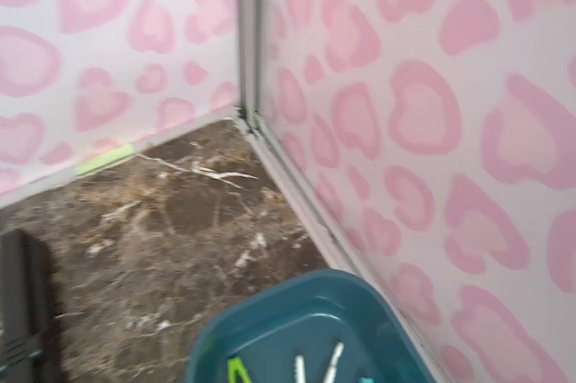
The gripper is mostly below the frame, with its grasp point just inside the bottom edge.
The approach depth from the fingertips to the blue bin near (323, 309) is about 0.17 m.
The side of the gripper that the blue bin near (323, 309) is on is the right.
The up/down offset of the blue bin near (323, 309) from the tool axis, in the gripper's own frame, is 0.16 m down.
